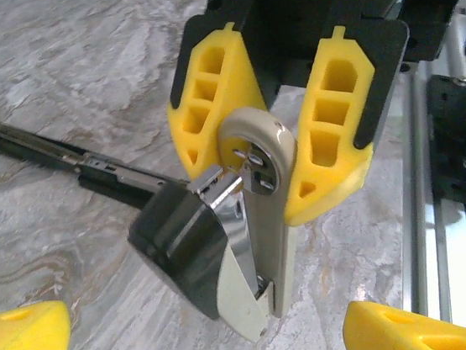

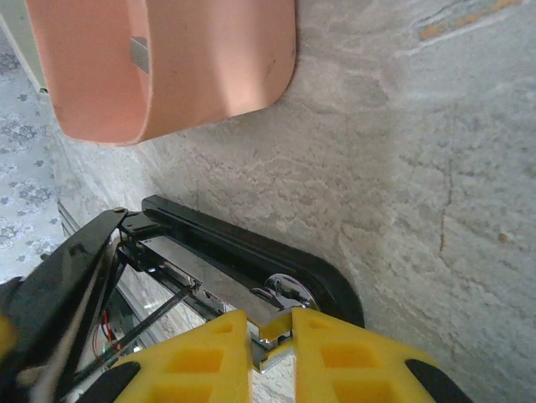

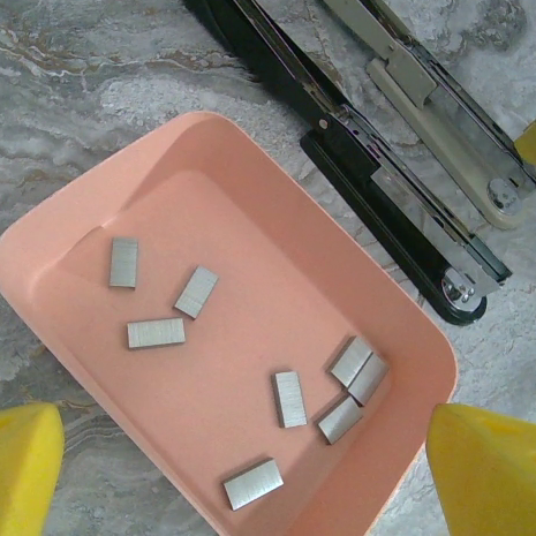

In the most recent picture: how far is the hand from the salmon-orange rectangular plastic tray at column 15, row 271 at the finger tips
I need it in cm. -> 14.1 centimeters
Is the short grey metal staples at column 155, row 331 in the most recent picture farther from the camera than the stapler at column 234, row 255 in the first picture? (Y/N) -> Y
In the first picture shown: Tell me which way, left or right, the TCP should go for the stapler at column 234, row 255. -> right
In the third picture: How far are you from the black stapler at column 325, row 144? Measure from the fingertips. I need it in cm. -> 21.8 centimeters
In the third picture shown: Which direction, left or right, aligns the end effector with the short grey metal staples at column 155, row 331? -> left
